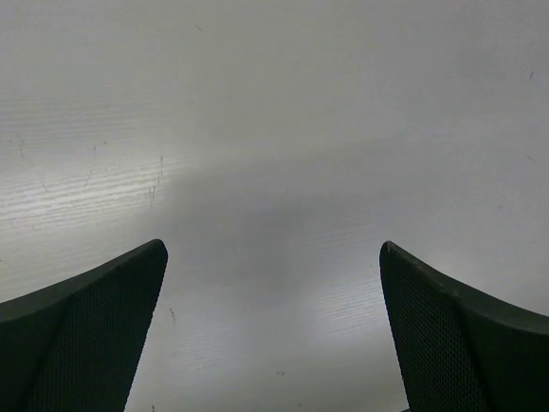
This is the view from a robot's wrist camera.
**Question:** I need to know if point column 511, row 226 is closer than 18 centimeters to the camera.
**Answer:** nope

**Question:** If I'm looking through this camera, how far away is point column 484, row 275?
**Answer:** 41.7 centimeters

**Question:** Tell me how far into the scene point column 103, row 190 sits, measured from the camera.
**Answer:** 31.5 centimeters

